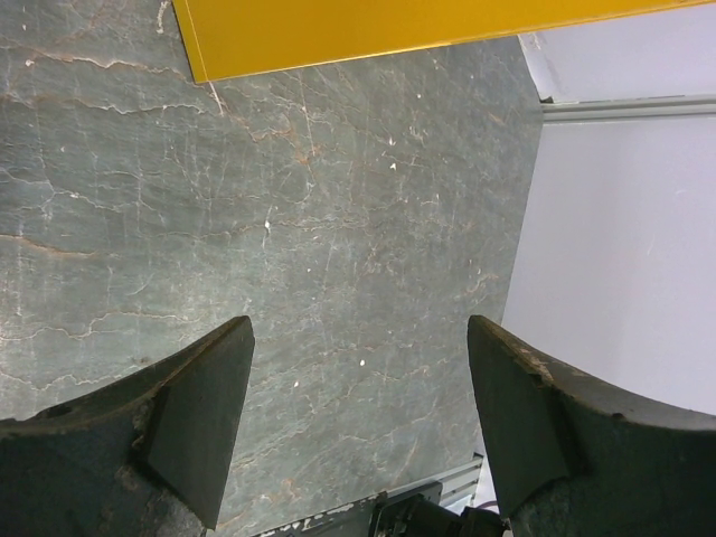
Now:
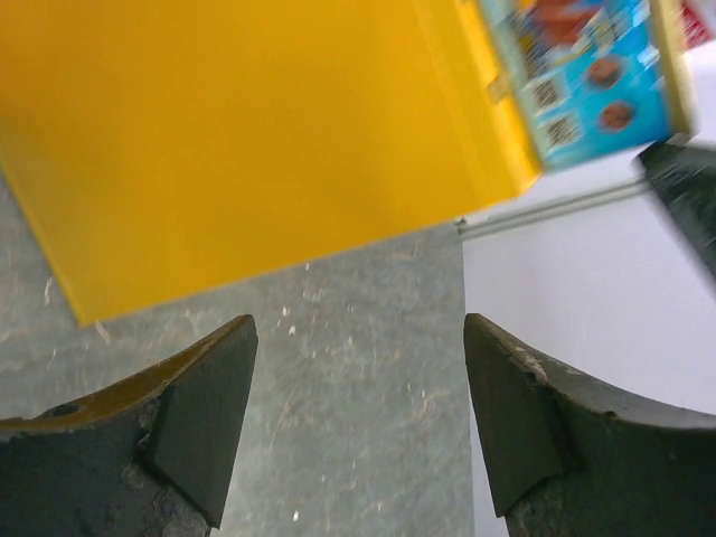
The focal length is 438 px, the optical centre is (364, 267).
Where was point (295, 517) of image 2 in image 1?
[362, 363]
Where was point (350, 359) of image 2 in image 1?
[433, 216]
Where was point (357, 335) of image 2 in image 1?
[444, 192]
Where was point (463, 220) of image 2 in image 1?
[550, 99]
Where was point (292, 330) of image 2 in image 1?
[393, 166]
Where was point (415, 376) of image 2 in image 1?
[477, 252]
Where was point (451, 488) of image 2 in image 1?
hidden
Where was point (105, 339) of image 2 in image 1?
[220, 108]
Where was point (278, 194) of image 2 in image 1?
out of view
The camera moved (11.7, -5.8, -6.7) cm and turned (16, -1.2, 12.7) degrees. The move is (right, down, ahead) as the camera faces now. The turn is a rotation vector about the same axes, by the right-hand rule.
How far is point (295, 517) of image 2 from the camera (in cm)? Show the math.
Match in image 1: (362, 363)
Lens distortion: small
Without the rotation = (362, 363) rotated by (-16, 1.2, -12.7) degrees = (410, 499)
Shift in x = 410 - 295 = 115 px
Pixels from centre = 410 - 364 = 46 px
Depth = (focal length * move right - pixels from centre * move ahead) / shift = (438 * 11.7 - 46 * (-6.7)) / 115 = (5124.6 - (-308.2)) / 115 = 5432.8 / 115 = 47.2 cm
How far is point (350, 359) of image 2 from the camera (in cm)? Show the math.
Match in image 1: (433, 216)
Lens distortion: small
Without the rotation = (433, 216) rotated by (-16, 1.2, -12.7) degrees = (443, 323)
Shift in x = 443 - 350 = 93 px
Pixels from centre = 443 - 364 = 79 px
Depth = (focal length * move right - pixels from centre * move ahead) / shift = (438 * 11.7 - 79 * (-6.7)) / 93 = (5124.6 - (-529.3)) / 93 = 5653.9 / 93 = 60.8 cm
